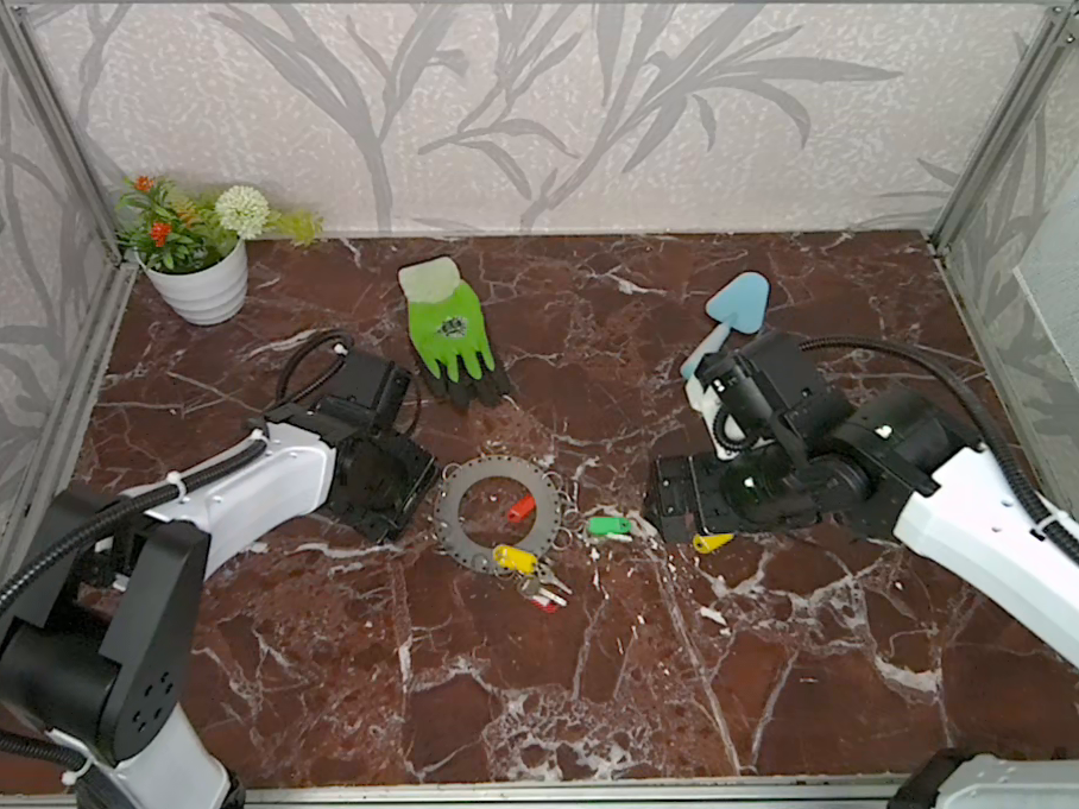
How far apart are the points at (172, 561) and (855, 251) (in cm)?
103.6
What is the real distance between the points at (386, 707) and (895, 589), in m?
0.534
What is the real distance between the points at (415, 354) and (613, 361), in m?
0.249
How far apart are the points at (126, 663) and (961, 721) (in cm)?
76.4
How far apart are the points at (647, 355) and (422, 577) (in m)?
0.397
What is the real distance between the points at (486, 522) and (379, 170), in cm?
50.5
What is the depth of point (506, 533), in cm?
95.0
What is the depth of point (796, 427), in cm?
57.9
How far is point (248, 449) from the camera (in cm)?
62.3
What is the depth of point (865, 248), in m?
1.224
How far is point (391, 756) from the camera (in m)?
0.811
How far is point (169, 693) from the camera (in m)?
0.491
